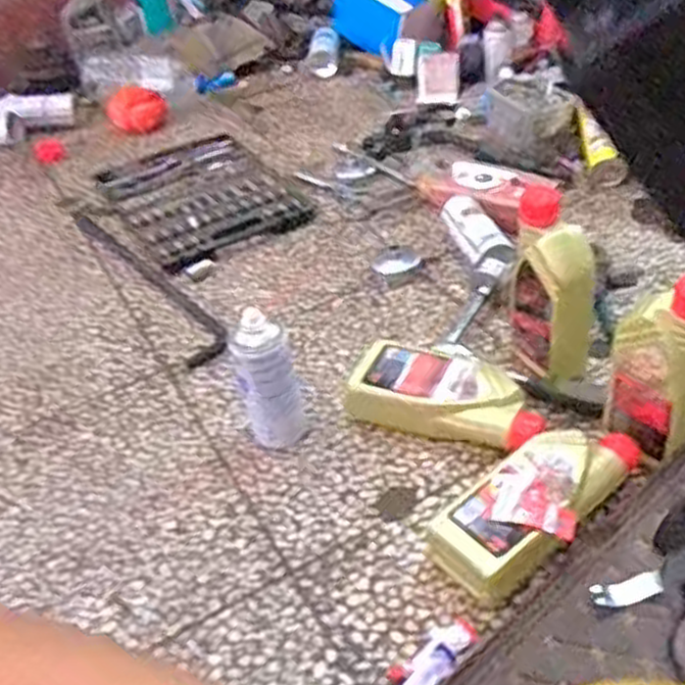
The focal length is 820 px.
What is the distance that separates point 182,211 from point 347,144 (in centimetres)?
34.3

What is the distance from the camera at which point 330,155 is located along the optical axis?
1537 mm

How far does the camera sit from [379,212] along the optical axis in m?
1.360

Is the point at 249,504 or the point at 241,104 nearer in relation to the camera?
the point at 249,504

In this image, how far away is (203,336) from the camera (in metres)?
1.193

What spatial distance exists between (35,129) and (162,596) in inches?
46.05

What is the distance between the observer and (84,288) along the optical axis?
1307 millimetres

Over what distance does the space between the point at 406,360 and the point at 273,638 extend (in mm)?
346

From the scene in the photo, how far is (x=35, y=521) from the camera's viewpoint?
970mm

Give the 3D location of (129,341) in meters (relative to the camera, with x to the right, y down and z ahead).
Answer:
(-0.290, -0.002, 1.189)

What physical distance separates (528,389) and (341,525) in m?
0.282

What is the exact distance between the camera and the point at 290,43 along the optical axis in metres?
1.868

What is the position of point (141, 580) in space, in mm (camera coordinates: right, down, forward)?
(-202, 244, 885)

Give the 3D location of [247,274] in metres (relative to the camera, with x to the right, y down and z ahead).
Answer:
(-0.140, -0.104, 1.279)

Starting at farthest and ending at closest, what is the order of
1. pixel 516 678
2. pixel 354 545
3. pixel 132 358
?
pixel 132 358 > pixel 354 545 > pixel 516 678

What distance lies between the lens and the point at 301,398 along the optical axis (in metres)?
1.046

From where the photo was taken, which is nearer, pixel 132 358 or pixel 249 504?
pixel 249 504

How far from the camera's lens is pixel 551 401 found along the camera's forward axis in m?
0.985

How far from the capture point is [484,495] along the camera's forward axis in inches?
32.43

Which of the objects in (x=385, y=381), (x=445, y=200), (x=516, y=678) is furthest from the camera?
(x=445, y=200)

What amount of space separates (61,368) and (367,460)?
462mm

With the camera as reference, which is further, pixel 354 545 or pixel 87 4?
pixel 87 4

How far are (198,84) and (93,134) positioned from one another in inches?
9.37
